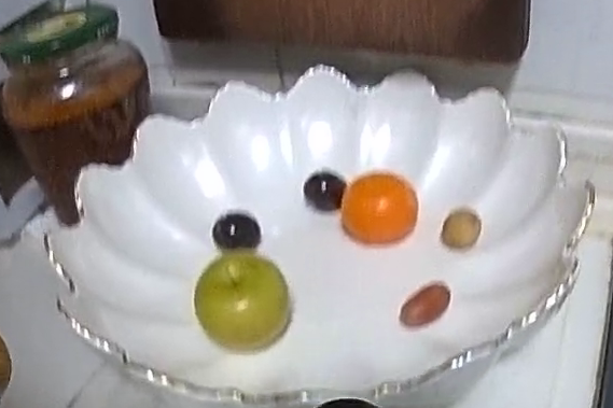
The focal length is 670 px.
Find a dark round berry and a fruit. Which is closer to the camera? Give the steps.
Dark round berry: pixel (234, 230), depth ≈ 38.4 cm
Fruit: pixel (240, 289), depth ≈ 31.0 cm
Depths: 31.0 < 38.4
Closer: fruit
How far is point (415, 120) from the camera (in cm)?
43.2
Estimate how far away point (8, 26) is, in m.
0.408
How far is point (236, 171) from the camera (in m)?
0.432
